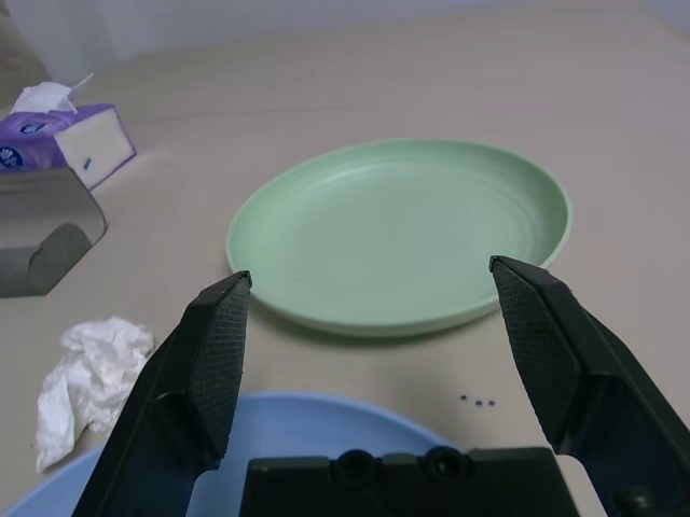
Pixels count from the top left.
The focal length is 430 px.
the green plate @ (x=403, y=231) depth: 0.266 m
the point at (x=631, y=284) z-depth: 0.214 m
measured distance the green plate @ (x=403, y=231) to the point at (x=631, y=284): 0.124 m
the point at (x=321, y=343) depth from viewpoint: 0.214 m
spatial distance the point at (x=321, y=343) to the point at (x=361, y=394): 0.036 m
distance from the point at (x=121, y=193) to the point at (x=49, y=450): 0.280 m
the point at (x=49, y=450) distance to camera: 0.174 m
